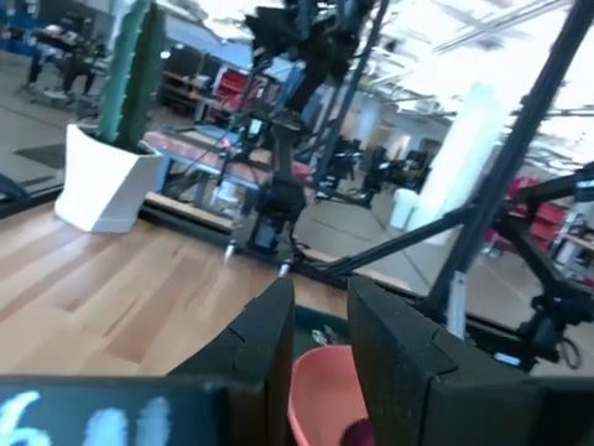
<question>Which is farther out, the surface at column 443, row 46 or the surface at column 6, row 153?
A) the surface at column 6, row 153
B) the surface at column 443, row 46</question>
<answer>B) the surface at column 443, row 46</answer>
<question>Which is farther out, the surface at column 348, row 169 or the surface at column 431, row 57?
A) the surface at column 348, row 169
B) the surface at column 431, row 57</question>
<answer>B) the surface at column 431, row 57</answer>
<question>Which is farther out, the surface at column 498, row 180 or the surface at column 109, row 119?
A) the surface at column 109, row 119
B) the surface at column 498, row 180</question>
<answer>B) the surface at column 498, row 180</answer>
<question>What depth does the camera see the surface at column 548, row 269 at?
A) 0.31 meters
B) 0.82 meters
C) 0.50 meters</question>
<answer>B) 0.82 meters</answer>
<question>distance the surface at column 498, row 180 and the surface at column 431, row 57
A) 4.37 meters
B) 2.57 meters</question>
<answer>A) 4.37 meters</answer>
<question>what's the real distance the surface at column 109, row 119 to the surface at column 348, row 169
A) 1.15 meters
B) 1.90 meters</question>
<answer>B) 1.90 meters</answer>
